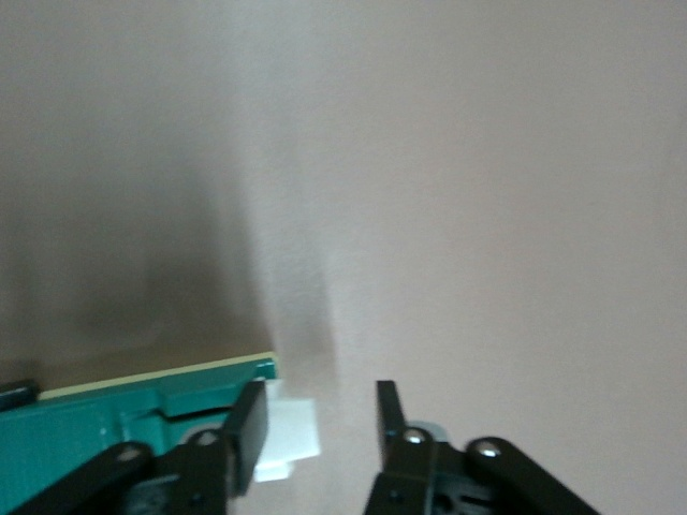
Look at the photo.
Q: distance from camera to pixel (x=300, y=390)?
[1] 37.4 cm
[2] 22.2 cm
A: 2
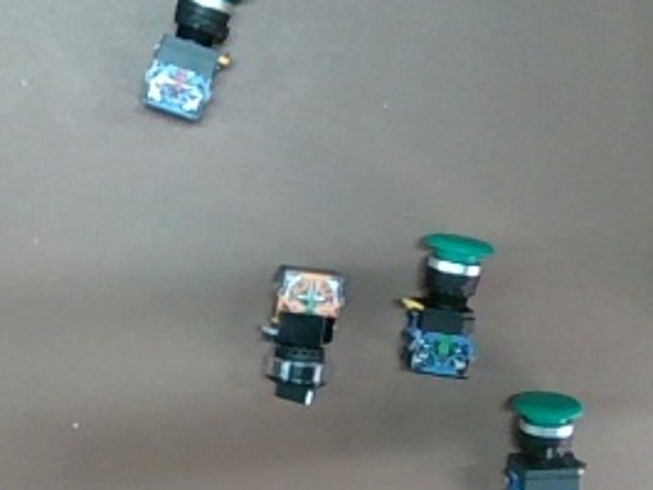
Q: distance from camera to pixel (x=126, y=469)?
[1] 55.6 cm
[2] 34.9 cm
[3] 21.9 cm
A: 1
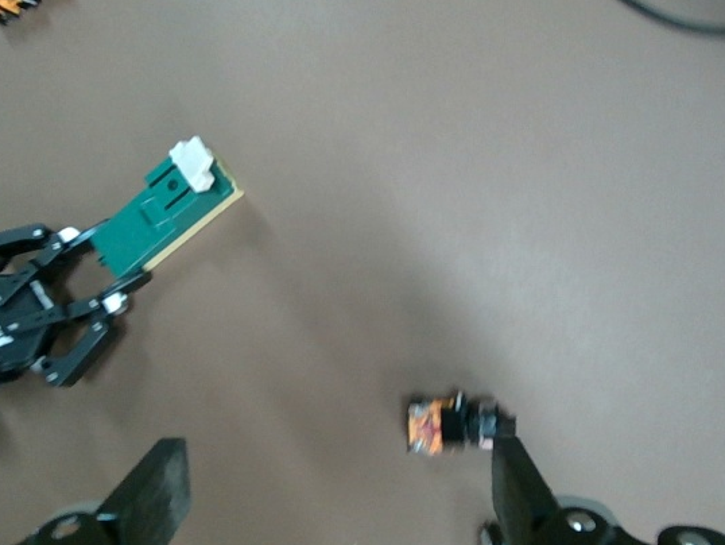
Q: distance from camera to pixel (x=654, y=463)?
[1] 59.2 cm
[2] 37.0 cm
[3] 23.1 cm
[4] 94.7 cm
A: 2
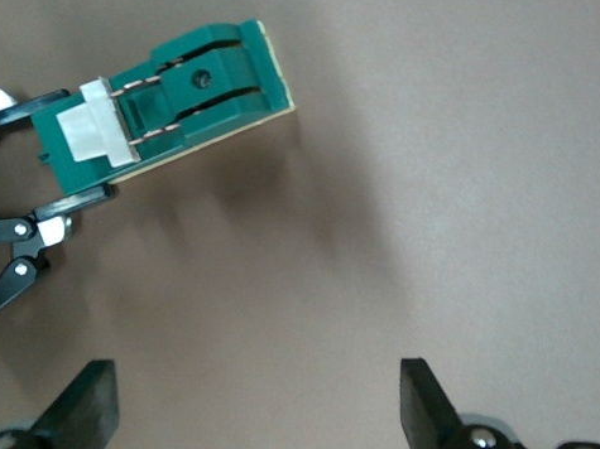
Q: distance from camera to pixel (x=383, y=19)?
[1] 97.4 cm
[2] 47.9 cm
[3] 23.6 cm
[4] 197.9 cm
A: 3
